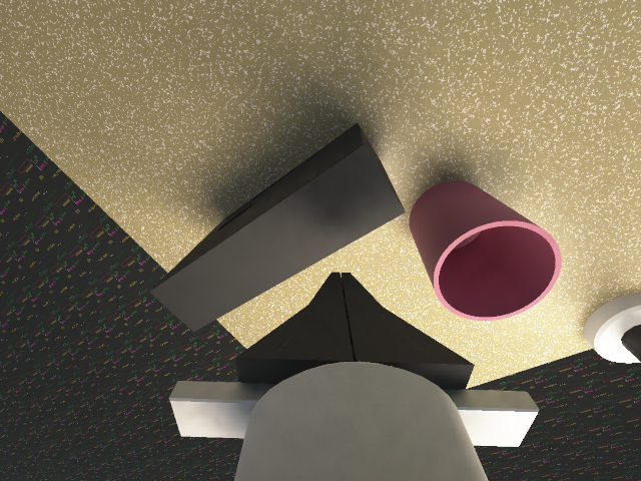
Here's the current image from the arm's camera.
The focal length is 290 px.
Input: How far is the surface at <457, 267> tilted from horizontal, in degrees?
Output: roughly 89 degrees
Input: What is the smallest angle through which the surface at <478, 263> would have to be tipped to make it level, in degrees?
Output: roughly 89 degrees
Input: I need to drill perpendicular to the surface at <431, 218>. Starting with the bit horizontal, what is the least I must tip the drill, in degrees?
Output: roughly 1 degree
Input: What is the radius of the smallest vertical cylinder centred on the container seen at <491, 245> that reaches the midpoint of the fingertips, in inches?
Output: roughly 4.5 inches
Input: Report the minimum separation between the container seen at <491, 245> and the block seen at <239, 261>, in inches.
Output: roughly 2.1 inches
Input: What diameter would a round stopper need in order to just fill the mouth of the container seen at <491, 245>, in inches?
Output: roughly 3.1 inches
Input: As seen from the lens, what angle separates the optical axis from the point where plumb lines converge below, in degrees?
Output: roughly 27 degrees
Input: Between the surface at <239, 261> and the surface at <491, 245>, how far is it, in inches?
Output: roughly 9.4 inches
